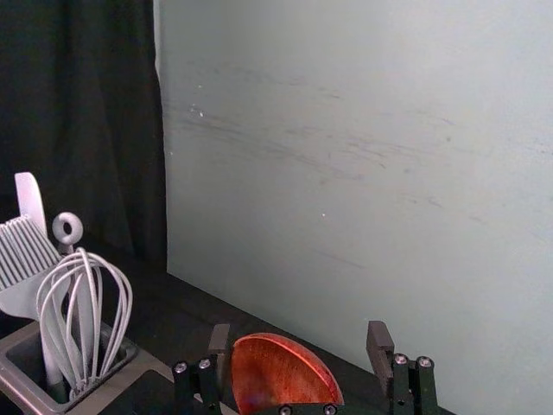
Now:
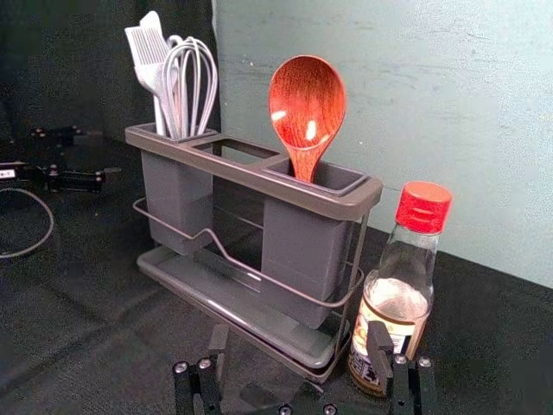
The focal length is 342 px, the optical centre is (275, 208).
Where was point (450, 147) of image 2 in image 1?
[421, 232]
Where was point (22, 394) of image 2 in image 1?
out of view
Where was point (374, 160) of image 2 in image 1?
[338, 235]
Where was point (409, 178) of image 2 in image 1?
[376, 258]
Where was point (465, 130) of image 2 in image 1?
[437, 217]
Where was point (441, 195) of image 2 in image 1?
out of view
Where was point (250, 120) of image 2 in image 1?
[199, 175]
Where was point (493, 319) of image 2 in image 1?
out of view
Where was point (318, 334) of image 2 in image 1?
out of view
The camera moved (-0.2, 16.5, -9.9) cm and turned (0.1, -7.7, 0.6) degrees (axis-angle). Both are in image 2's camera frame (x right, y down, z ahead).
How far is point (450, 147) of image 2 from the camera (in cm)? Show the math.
In image 1: (421, 232)
Lens distortion: small
Corrected for the turn = (421, 232) rotated by (-0.1, 7.7, -0.6) degrees = (479, 232)
Shift in y = 232 - 147 = 85 px
Pixels from centre = 232 - 208 = 24 px
Depth = (focal length × move down - pixels from centre × move ahead) / shift = (342 × 16.5 - 24 × (-9.9)) / 85 = (5643 - (-237.6)) / 85 = 5880.6 / 85 = 69.2 cm
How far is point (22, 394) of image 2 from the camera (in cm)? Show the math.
In image 1: out of view, so can't triangulate
Estimated depth ≈ 24.9 cm
